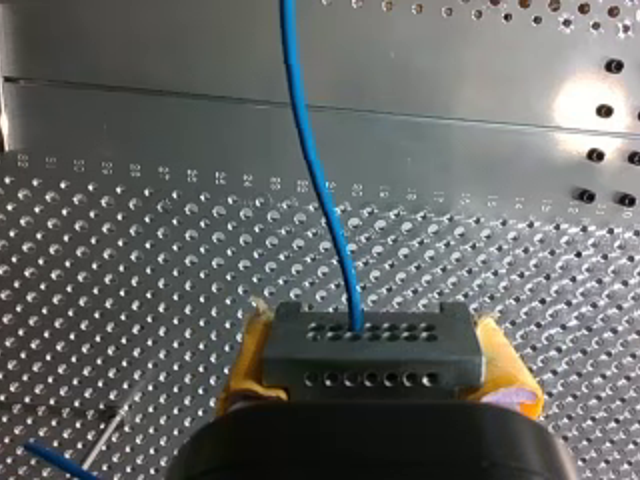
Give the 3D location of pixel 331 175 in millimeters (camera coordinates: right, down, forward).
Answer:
(8, -47, 436)

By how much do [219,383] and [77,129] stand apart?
21.8 centimetres

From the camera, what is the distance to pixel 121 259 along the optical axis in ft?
1.525

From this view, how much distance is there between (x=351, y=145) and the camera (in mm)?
429

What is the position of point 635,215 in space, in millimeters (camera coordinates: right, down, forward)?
(232, -19, 431)

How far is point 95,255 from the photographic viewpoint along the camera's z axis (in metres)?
0.465

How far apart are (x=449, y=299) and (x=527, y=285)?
6.0cm

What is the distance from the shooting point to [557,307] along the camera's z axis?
45.5 cm

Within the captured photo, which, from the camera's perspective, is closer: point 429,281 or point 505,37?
point 505,37

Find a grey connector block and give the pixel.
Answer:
(373,363)

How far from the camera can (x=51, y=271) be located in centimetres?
47.1

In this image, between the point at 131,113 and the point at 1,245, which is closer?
the point at 131,113

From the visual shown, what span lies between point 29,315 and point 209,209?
0.167 m

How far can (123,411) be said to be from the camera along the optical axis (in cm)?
50.3

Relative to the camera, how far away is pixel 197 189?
446 millimetres

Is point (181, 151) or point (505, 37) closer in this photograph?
point (505, 37)

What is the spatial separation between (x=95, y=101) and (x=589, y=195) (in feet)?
1.166

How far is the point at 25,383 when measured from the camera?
1.642 ft

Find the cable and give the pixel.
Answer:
(323,189)
